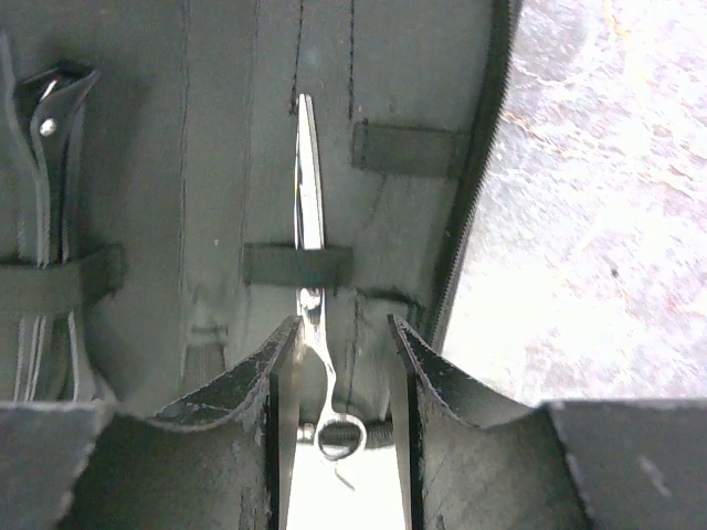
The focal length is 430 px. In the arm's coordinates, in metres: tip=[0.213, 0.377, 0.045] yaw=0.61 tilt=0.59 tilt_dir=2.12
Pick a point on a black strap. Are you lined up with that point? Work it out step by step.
Black strap: pixel (55, 289)
Spot straight below the gripper: (343, 295)
Gap right in the picture ≈ -0.086 m
Gap up in the picture ≈ 0.020 m
Picture right, in the arm's axes = (cos(yaw), sin(yaw)) = (cos(0.61), sin(0.61)) = (0.820, 0.573)
Picture up, in the arm's axes = (-sin(yaw), cos(yaw)) = (-0.573, 0.820)
Move = gap right · picture right + gap up · picture up = -0.086 · (0.820, 0.573) + 0.020 · (-0.573, 0.820) = (-0.082, -0.033) m
Goal = tip + move = (0.213, 0.377) + (-0.082, -0.033) = (0.131, 0.344) m
Distance to move = √((-0.082)² + (-0.033)²) = 0.088 m
Lined up (within 0.02 m)? 0.088 ≥ 0.02, so no
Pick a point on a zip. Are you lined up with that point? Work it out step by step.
Zip: pixel (494, 85)
Spot straight below the gripper: (343, 295)
Gap right in the picture ≈ 0.055 m
Gap up in the picture ≈ 0.081 m
Picture right, in the arm's axes = (cos(yaw), sin(yaw)) = (cos(0.61), sin(0.61)) = (0.820, 0.573)
Picture up, in the arm's axes = (-sin(yaw), cos(yaw)) = (-0.573, 0.820)
Move = gap right · picture right + gap up · picture up = 0.055 · (0.820, 0.573) + 0.081 · (-0.573, 0.820) = (-0.001, 0.098) m
Goal = tip + move = (0.213, 0.377) + (-0.001, 0.098) = (0.212, 0.475) m
Distance to move = √((-0.001)² + 0.098²) = 0.098 m
Lined up (within 0.02 m)? 0.098 ≥ 0.02, so no
